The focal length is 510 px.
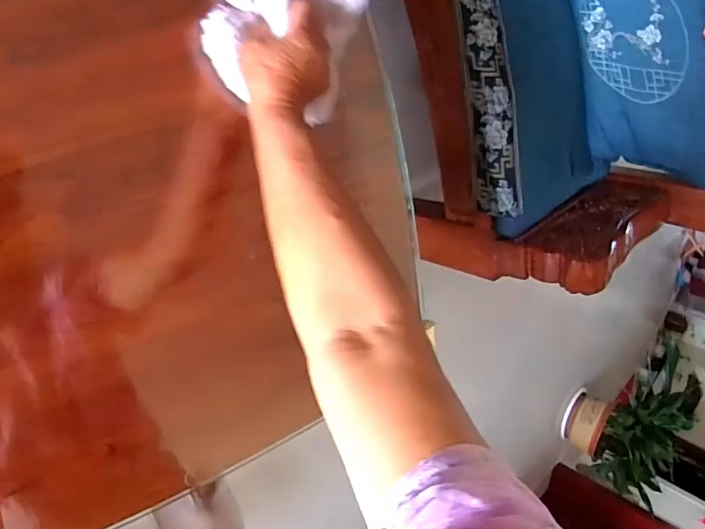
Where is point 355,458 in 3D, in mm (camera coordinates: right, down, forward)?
(6, 116, 291)

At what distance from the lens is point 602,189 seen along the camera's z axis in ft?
4.366

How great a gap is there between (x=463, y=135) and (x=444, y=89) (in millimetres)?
101

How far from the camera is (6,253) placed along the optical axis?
1.175 feet

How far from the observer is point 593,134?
1226 millimetres

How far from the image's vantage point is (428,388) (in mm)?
289

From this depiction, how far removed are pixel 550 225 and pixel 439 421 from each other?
97.7cm

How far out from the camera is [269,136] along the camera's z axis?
400 millimetres

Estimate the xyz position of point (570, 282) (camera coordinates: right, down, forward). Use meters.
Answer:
(0.450, 0.026, 0.956)

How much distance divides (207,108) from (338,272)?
0.849ft

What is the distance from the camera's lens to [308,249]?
14.17 inches

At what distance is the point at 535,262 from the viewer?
1042 millimetres

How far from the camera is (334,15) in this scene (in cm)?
47.1

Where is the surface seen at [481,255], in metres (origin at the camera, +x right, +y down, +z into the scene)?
(0.299, -0.024, 1.128)

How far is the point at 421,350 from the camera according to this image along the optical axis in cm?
31.4

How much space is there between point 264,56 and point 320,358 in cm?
25.9

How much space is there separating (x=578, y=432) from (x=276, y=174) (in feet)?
9.684
